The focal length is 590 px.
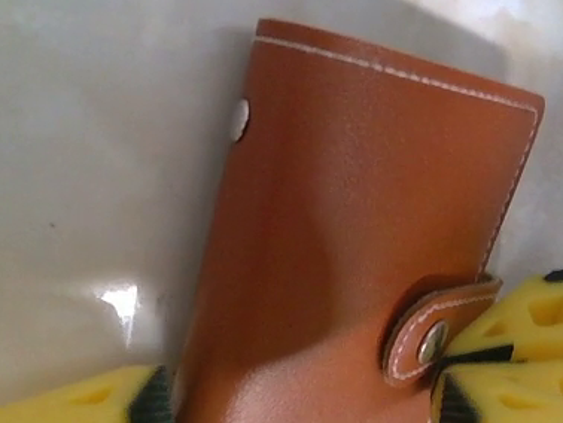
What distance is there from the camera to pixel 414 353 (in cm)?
11.7

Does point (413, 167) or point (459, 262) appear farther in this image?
point (459, 262)

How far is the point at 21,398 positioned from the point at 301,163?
5.6 cm

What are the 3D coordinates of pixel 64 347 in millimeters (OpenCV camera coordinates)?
(-34, 21, 93)

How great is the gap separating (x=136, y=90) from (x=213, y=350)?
0.04m

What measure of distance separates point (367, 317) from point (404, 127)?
0.04 m

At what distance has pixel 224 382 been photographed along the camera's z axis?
0.09 m

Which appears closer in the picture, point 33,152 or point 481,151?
point 33,152

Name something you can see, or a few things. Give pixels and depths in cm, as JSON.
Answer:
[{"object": "wallet", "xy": [340, 239], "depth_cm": 9.4}]

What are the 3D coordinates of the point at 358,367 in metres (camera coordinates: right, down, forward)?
(0.014, 0.029, 0.110)

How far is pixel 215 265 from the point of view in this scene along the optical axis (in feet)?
0.30

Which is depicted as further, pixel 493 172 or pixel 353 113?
pixel 493 172

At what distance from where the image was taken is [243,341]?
91 mm

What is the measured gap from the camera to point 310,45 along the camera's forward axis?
0.08m

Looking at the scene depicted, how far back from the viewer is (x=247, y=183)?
8.6 centimetres

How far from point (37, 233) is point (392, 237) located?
2.23 inches

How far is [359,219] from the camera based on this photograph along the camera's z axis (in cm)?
9.5

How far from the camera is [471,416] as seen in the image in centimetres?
7.9
